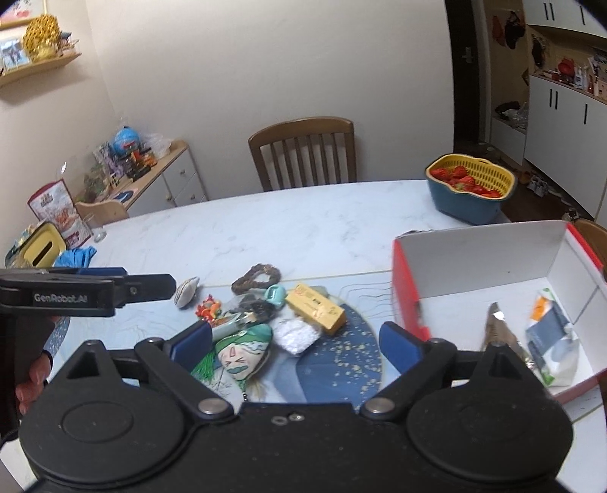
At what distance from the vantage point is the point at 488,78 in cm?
192.8

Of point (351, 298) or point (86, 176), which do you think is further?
point (86, 176)

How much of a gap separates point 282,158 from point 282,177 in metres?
0.088

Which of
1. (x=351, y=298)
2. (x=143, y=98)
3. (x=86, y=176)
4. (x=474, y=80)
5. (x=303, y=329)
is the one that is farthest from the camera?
(x=474, y=80)

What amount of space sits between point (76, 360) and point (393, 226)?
50.2 centimetres

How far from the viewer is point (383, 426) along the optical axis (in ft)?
0.164

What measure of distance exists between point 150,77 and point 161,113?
203 millimetres

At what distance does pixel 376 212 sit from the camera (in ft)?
1.758

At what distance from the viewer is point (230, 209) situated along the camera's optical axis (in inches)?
25.74

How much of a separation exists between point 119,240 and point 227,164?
0.772 metres

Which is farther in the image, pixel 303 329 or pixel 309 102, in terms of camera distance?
pixel 309 102

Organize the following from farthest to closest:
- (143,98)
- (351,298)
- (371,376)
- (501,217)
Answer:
1. (143,98)
2. (501,217)
3. (351,298)
4. (371,376)

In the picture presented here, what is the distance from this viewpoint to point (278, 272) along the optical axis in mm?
442

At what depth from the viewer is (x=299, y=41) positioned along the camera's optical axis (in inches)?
36.37

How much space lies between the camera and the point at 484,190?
0.425 meters

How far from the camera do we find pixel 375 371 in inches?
11.79

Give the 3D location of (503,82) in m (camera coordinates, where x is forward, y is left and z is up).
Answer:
(1.859, -2.094, 1.801)

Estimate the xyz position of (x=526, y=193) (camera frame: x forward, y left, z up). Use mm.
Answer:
(1740, -1906, 545)

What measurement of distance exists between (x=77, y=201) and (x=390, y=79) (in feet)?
4.437

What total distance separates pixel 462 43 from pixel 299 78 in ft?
7.602

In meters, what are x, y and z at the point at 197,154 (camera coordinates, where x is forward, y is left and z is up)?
(1.273, 0.500, 0.520)

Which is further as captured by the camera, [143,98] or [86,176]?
[143,98]

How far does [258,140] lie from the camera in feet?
3.678
